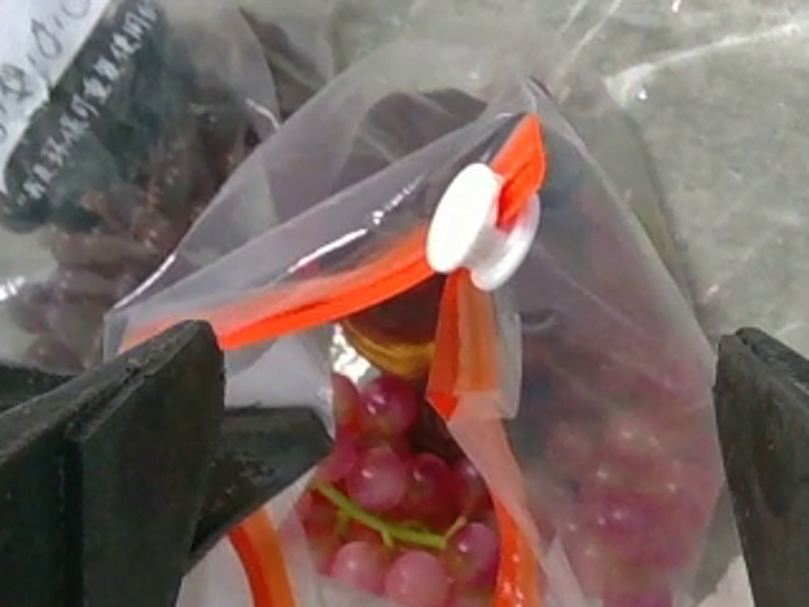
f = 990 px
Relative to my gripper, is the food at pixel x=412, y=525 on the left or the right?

left

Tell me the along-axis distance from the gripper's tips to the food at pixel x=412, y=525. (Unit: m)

Around 0.031m forward.

